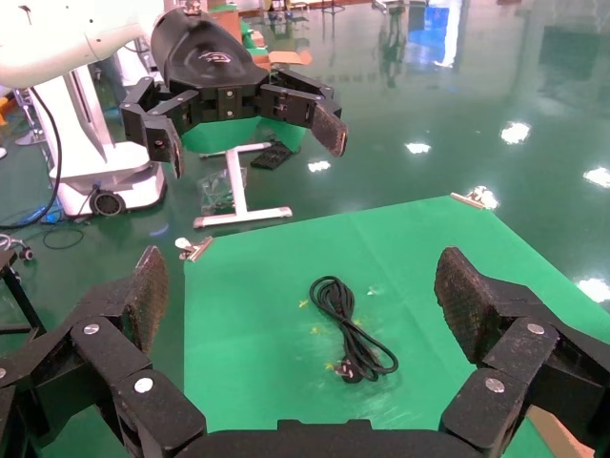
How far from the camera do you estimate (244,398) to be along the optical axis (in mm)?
496

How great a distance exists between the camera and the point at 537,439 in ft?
1.524

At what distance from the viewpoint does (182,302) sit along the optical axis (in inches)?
25.17

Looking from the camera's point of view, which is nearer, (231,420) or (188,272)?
(231,420)

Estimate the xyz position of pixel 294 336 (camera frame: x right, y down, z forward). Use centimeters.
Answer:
(-1.6, 14.9, 57.8)

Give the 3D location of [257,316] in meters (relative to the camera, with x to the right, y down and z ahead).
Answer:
(-0.071, 0.129, 0.609)

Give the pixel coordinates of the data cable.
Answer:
(352,329)

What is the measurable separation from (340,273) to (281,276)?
97mm

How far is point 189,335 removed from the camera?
0.577 meters

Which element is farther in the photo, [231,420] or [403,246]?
[403,246]

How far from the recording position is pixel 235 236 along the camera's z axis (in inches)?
30.85

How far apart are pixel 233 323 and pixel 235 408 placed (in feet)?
0.448

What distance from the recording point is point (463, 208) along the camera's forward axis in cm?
87.3

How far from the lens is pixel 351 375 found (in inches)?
20.49

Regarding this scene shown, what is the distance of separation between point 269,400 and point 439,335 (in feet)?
0.830

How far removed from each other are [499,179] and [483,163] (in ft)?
0.311

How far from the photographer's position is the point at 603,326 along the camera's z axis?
0.604 m

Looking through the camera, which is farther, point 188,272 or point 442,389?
point 188,272
